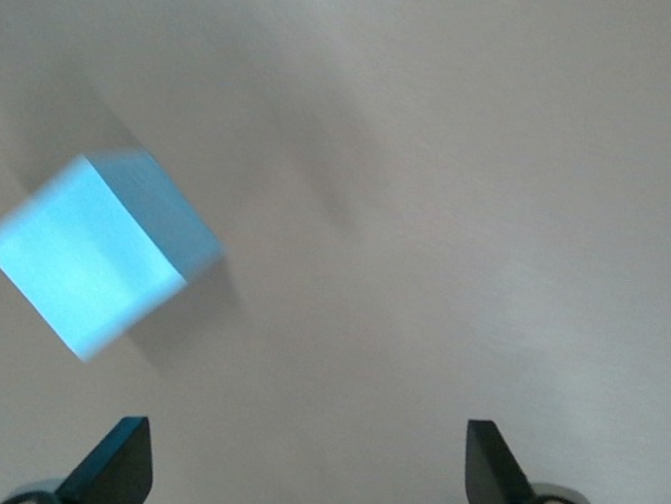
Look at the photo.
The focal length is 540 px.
Query: Give me the depth of the blue cube at (96, 255). Report lengths in millimeters.
Result: Approx. 216 mm
Query: what is distance of the surface at (166, 499) to the camera
Report lengths in millimeters.
Result: Approx. 312 mm
Query: Range to the surface at (104, 421) (millimeters)?
Result: Approx. 303 mm
Query: Check if the surface at (130, 274) is closer to camera than the surface at (13, 212).
Result: Yes
Query: I'd like to know which is nearer the camera: the surface at (14, 297) or the surface at (663, 47).
Result: The surface at (663, 47)
Query: Need depth of the surface at (233, 46) from the camera. Report lengths in millimeters.
Result: Approx. 253 mm
Query: Give the 3D distance separating the surface at (663, 47) and the blue cube at (96, 255). Report lengths in millimeters.
Result: Approx. 266 mm
